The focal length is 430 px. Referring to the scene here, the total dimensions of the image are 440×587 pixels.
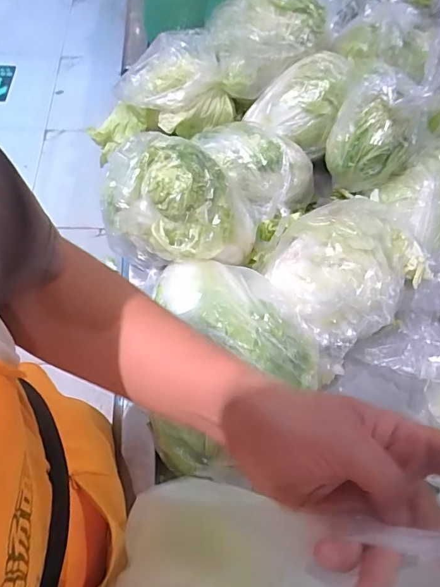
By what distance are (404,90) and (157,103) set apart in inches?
17.07

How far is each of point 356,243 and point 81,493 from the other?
427 millimetres

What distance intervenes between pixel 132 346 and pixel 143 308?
1.04 inches

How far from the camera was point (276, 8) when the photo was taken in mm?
857

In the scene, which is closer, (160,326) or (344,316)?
(160,326)

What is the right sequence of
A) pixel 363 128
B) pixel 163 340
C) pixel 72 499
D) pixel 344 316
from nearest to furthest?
pixel 163 340 → pixel 72 499 → pixel 344 316 → pixel 363 128

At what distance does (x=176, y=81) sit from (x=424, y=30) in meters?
0.45

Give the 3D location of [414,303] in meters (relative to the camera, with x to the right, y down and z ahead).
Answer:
(0.292, 0.016, 0.649)

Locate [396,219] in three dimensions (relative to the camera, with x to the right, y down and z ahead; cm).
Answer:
(24.6, -10.4, 60.6)

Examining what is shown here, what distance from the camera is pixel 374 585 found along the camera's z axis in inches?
7.31

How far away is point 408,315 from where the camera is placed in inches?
25.71

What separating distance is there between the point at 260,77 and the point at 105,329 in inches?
27.51

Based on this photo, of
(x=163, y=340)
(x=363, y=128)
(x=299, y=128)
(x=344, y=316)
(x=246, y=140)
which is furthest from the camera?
(x=299, y=128)

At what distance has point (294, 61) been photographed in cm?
80.5

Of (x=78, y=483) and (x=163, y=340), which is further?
(x=78, y=483)

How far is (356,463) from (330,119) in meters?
0.68

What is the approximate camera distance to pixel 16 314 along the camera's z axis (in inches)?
11.36

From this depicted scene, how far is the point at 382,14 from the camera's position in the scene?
76.9 cm

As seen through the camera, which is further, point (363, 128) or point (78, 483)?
point (363, 128)

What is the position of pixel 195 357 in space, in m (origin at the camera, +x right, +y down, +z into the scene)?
(-0.015, 0.039, 0.257)

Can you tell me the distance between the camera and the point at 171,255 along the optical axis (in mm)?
589

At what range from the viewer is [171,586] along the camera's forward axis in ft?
1.09

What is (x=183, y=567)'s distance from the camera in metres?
0.34
